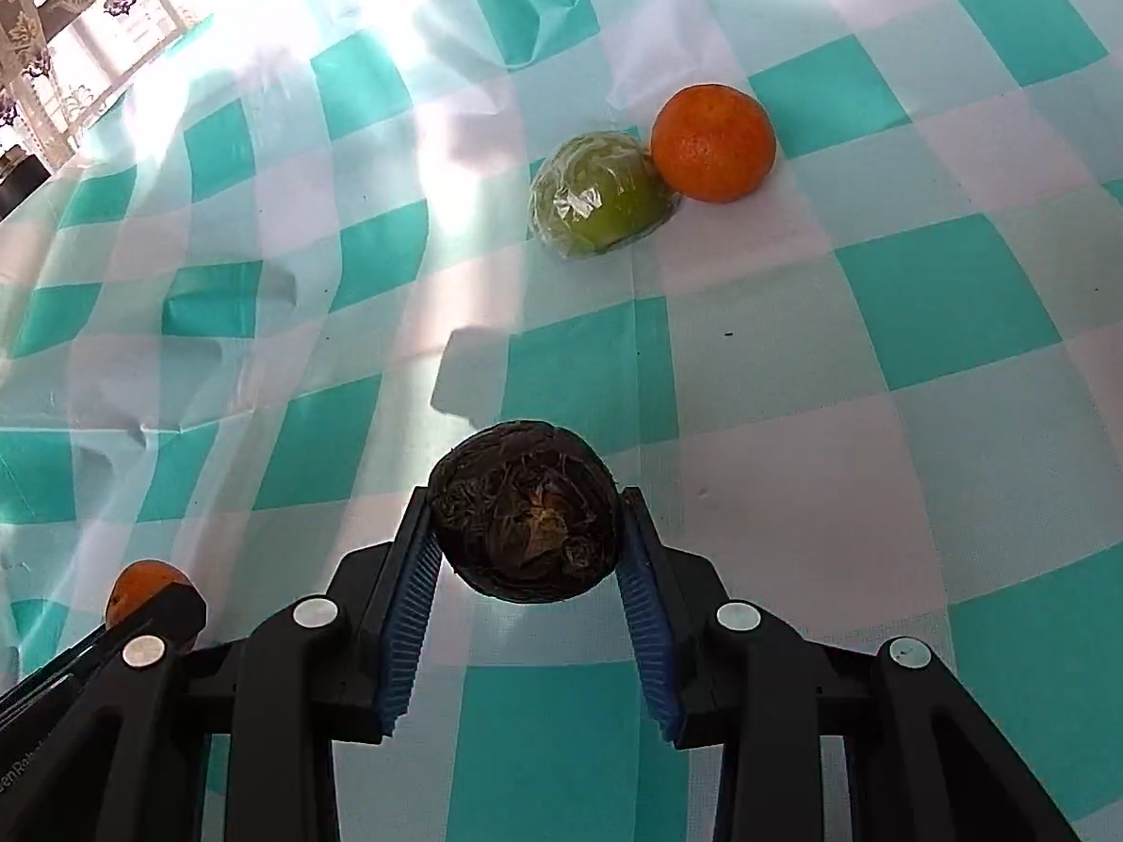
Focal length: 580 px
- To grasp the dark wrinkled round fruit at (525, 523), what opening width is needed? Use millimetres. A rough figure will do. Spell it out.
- Thirty-seven millimetres.
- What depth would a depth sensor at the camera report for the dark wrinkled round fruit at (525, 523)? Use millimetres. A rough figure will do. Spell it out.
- One hundred three millimetres.
